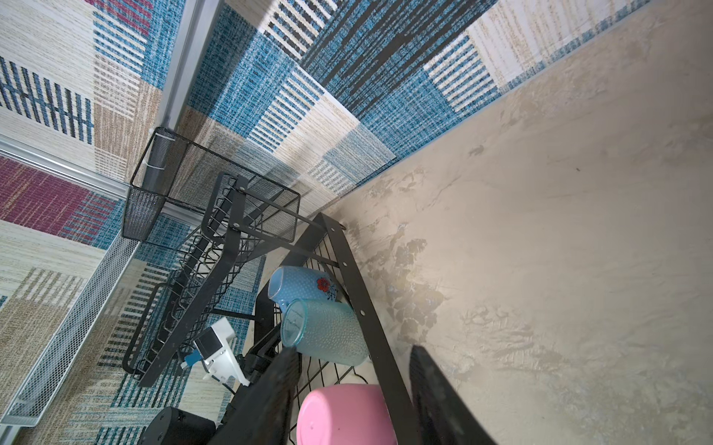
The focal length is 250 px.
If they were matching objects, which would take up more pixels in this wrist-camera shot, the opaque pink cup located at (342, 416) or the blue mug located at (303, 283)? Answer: the opaque pink cup
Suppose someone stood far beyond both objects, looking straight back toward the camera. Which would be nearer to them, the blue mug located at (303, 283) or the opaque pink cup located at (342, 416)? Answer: the blue mug
